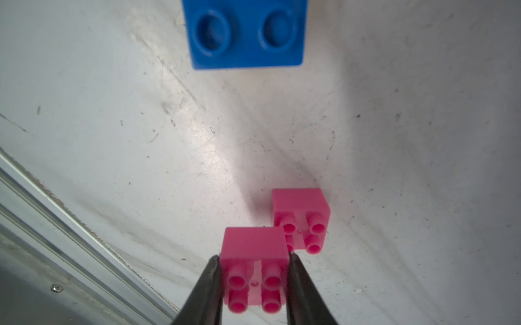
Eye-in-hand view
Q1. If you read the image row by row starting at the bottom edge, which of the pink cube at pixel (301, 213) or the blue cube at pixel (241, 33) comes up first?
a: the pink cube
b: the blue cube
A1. a

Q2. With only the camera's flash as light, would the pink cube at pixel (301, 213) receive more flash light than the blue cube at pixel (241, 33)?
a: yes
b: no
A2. b

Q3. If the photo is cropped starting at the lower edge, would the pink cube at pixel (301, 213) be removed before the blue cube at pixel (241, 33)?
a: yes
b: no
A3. a

